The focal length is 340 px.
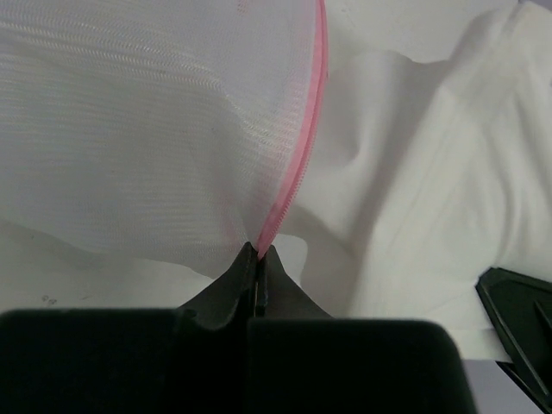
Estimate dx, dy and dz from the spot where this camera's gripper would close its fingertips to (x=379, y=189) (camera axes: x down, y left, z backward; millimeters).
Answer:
(-29, -66, -45)

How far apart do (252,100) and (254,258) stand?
0.147 meters

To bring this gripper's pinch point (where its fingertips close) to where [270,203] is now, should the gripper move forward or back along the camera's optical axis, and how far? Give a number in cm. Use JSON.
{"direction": "forward", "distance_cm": 6.0}

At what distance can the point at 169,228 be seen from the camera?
23.5 centimetres

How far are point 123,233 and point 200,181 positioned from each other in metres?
0.063

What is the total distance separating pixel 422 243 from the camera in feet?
0.594

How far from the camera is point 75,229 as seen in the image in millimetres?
213

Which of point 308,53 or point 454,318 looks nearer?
point 454,318

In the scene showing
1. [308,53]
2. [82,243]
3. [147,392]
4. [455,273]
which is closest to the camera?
[147,392]

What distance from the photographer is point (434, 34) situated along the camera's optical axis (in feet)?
1.411

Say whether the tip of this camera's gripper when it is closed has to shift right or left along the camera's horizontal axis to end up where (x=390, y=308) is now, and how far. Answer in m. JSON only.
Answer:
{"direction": "right", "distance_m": 0.069}

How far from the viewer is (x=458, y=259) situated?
0.598 ft

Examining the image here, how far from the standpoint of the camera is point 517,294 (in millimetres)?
186

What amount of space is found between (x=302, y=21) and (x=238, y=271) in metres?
0.247

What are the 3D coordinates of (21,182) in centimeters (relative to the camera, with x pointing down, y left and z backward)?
(-1.6, 15.0, -19.7)

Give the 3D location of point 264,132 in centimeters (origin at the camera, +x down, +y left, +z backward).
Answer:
(-5.0, 0.7, -21.9)

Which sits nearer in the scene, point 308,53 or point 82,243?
point 82,243

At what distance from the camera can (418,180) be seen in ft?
0.601

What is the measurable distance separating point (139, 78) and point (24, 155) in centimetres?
8.3

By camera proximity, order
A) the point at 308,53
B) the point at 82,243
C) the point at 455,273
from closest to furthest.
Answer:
1. the point at 455,273
2. the point at 82,243
3. the point at 308,53

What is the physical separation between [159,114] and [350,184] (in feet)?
0.439

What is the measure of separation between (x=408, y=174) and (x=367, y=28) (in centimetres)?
22.6

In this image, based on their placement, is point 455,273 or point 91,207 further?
point 91,207

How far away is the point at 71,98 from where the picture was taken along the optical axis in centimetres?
20.7

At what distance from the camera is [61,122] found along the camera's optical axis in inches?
8.09

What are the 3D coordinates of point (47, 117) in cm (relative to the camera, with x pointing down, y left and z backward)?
(-5.5, 13.8, -20.2)

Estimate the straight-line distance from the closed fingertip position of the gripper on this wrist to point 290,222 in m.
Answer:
0.066
